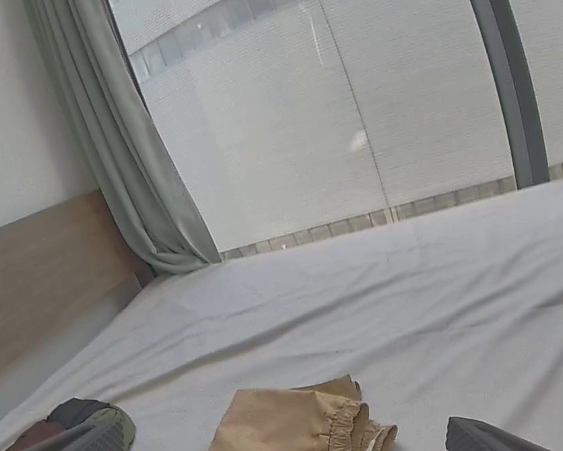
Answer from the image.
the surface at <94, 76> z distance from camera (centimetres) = 126.4
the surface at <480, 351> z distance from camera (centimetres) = 47.6
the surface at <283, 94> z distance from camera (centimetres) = 129.5
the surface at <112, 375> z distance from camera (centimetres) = 80.4
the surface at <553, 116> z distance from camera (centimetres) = 97.8
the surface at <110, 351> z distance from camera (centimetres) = 95.7
